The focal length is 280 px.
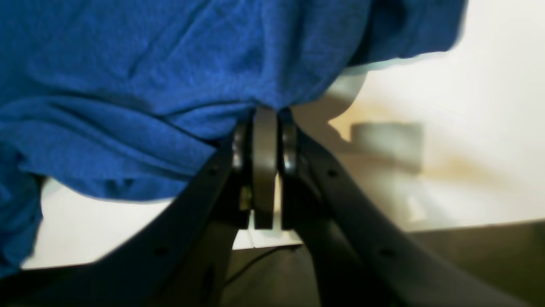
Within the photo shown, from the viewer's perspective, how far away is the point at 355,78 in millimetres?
163

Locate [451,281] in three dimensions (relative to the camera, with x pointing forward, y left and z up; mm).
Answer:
(51, -33, -23)

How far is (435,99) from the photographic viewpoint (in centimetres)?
15.8

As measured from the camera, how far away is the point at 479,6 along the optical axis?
13.8 centimetres

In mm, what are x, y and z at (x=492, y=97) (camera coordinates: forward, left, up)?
(152, -120, 31)

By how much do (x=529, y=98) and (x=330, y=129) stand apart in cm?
10.5

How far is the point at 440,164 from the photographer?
170 millimetres

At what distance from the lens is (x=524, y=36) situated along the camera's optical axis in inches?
5.45

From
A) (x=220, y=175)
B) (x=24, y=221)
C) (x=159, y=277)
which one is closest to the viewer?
(x=159, y=277)

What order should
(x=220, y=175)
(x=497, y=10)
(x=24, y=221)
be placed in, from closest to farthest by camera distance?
(x=220, y=175) < (x=497, y=10) < (x=24, y=221)

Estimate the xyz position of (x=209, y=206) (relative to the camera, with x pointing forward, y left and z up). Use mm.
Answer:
(70, 16, -13)

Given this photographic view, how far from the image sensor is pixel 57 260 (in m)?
0.267

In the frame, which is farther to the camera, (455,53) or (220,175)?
(455,53)

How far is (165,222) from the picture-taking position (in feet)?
0.213

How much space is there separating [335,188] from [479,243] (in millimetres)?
164

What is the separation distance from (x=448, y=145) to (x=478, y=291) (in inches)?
5.41

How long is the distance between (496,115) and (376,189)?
0.077m

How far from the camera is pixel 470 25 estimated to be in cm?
14.1

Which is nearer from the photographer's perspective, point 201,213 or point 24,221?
point 201,213

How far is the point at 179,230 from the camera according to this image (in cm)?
6.3

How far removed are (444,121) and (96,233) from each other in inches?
11.36

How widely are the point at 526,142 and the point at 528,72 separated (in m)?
0.039

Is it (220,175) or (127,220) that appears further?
(127,220)
